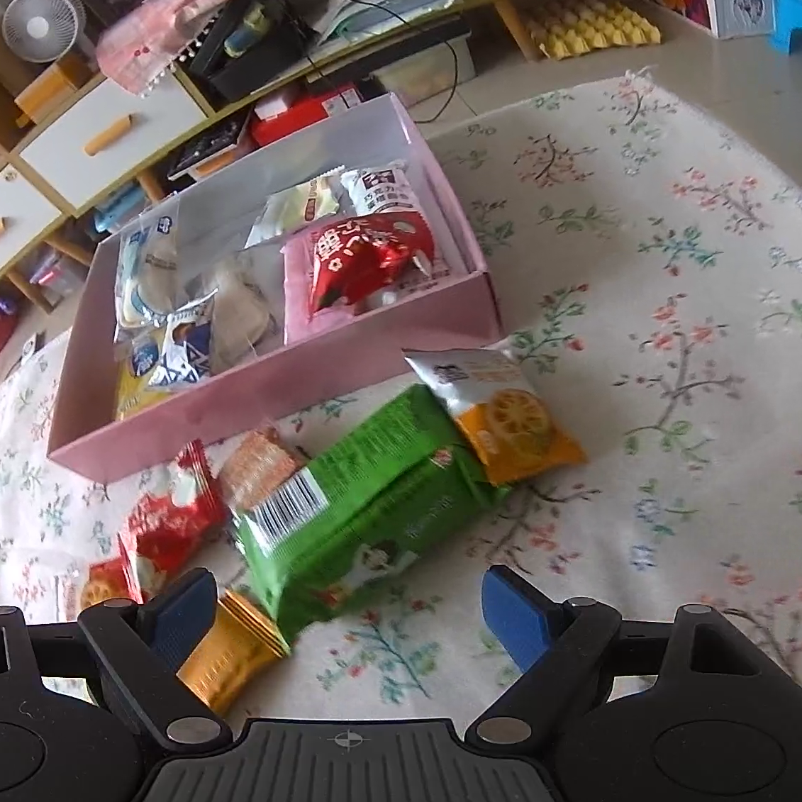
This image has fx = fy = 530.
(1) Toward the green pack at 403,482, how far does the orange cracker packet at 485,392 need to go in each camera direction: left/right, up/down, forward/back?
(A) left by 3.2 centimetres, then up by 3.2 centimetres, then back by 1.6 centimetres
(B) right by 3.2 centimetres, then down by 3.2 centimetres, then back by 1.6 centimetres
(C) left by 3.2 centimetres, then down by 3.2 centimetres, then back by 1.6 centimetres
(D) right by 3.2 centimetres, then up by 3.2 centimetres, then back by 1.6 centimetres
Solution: (C)
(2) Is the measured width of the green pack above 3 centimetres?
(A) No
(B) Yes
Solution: (B)
